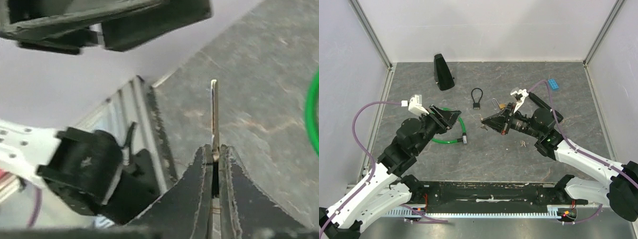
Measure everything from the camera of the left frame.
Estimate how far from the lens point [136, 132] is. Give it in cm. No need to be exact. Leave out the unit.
69
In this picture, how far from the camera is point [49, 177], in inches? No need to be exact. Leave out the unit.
18
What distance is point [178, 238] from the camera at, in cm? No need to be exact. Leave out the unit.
7
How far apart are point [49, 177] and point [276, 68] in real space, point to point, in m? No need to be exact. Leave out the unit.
0.32
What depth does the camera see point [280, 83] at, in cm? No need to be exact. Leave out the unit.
53
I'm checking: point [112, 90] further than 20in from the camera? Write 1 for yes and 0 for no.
1
